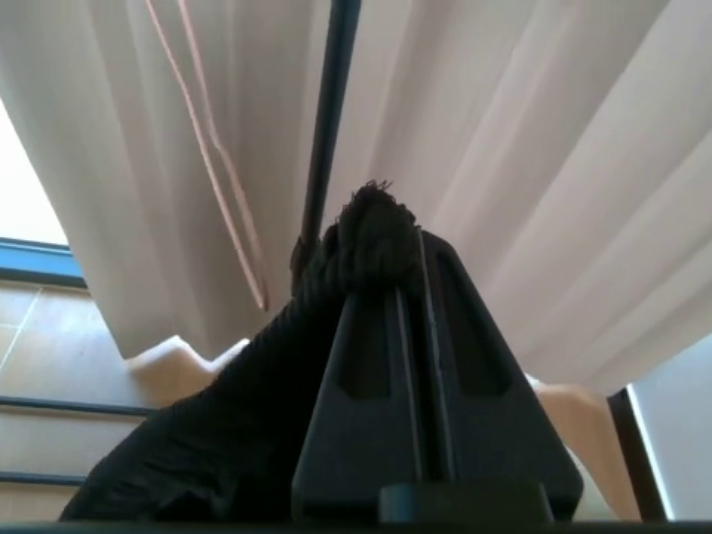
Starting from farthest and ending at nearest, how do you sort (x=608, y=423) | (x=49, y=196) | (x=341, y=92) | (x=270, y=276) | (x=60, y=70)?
(x=608, y=423) > (x=270, y=276) > (x=49, y=196) > (x=60, y=70) > (x=341, y=92)

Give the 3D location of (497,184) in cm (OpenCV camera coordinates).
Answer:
(23.0, -13.3, 77.1)

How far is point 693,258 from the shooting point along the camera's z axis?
0.893m

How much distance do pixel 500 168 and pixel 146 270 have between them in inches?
29.17

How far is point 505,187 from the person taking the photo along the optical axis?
0.771 meters

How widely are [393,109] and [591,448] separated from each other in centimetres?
119.0

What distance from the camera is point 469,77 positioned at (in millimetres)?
614

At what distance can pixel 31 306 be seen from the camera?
51.33 inches

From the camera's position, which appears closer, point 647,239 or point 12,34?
point 12,34

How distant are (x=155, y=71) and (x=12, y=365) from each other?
96.4 centimetres

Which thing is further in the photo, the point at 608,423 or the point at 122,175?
the point at 608,423

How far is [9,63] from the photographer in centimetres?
62.1

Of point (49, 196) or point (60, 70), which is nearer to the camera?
point (60, 70)

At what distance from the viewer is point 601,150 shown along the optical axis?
0.682 metres

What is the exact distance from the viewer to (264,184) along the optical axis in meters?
0.819

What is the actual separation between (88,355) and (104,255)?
45.1 centimetres

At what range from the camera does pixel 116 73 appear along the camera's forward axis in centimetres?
65.7

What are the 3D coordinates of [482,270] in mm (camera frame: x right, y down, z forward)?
(248, 7, 931)

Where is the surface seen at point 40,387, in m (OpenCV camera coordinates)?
(-0.762, 0.293, 1.190)

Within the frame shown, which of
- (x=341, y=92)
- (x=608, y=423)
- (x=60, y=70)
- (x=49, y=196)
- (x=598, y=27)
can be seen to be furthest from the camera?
(x=608, y=423)

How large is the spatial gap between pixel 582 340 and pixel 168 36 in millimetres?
1092

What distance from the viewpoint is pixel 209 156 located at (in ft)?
2.538

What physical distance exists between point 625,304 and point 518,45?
0.703 m
